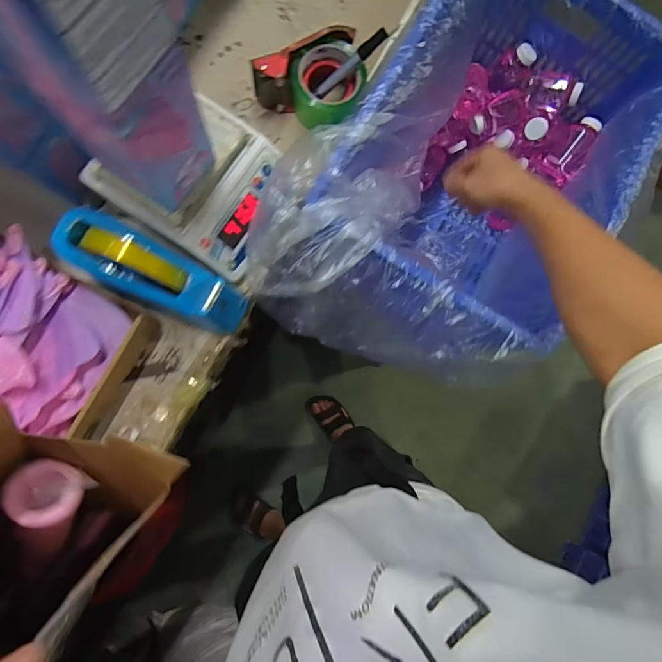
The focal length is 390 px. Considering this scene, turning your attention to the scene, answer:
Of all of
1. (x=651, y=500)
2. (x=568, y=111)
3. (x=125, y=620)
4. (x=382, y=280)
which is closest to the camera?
(x=651, y=500)

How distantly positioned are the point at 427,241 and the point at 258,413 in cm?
72.4

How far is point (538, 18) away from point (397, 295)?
509 millimetres

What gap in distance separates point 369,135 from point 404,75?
0.305 ft

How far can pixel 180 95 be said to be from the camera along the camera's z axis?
0.344 m

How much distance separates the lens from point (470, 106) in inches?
25.68

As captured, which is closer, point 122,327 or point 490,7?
point 122,327

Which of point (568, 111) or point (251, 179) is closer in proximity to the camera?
point (251, 179)

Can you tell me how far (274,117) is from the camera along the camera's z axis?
0.560m

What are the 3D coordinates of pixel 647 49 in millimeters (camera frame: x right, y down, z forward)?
(455, -405, 560)

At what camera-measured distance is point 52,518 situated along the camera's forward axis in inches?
9.00

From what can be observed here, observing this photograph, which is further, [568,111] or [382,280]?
[568,111]

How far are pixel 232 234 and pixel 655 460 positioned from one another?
46.1 cm

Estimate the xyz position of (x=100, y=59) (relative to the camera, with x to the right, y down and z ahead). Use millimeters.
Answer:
(-151, -177, 255)

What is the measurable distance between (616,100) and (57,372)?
90.5 centimetres

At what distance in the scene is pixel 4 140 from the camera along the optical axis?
398 millimetres

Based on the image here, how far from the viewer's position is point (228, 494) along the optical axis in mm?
1134

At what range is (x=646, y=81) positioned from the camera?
58.9 centimetres

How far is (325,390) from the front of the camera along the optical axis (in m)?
1.260

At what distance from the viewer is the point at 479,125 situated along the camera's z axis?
2.178 ft

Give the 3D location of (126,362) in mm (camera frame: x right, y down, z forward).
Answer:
(-260, 40, 496)

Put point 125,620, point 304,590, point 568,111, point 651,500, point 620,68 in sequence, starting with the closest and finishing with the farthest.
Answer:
point 651,500 < point 304,590 < point 620,68 < point 568,111 < point 125,620

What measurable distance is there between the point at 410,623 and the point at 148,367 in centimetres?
42.0
